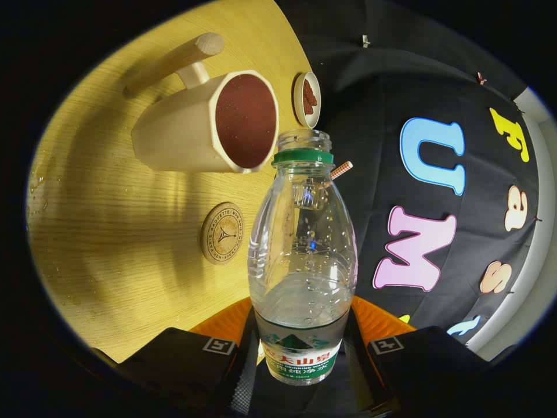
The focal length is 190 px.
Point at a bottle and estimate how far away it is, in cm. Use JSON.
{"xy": [302, 257], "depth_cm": 8.8}
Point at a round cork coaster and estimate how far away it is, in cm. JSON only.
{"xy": [222, 228], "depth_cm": 23.8}
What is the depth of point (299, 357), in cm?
8.6
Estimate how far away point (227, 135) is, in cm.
14.2
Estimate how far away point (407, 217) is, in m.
0.582
